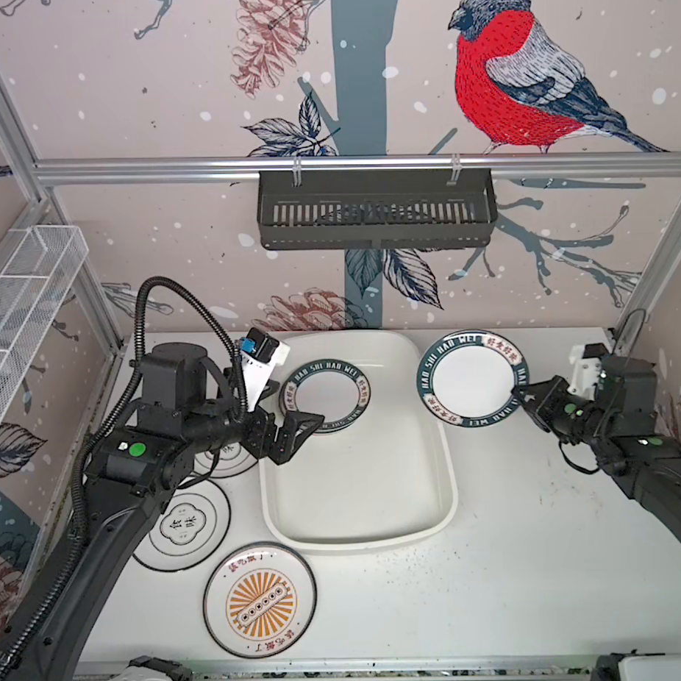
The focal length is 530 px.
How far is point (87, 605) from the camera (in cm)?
50.2
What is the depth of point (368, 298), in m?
1.21
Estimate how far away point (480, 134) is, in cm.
93.9
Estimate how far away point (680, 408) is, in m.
1.07
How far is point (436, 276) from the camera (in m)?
1.17
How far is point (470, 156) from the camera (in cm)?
91.9
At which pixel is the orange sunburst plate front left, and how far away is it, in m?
(259, 600), 0.852 m
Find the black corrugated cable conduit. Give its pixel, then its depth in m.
(59, 555), 0.448 m
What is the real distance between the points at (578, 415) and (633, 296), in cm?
62.1
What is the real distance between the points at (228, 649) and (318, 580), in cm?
16.8
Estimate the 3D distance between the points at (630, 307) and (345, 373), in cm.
67.5
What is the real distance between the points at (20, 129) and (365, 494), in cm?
85.3
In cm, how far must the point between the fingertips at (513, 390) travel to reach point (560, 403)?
11.1
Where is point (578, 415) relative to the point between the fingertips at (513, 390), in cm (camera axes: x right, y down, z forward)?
4.5, 3.3, -13.3
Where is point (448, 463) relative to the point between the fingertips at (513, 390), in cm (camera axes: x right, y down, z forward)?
-9.4, 12.7, 5.6
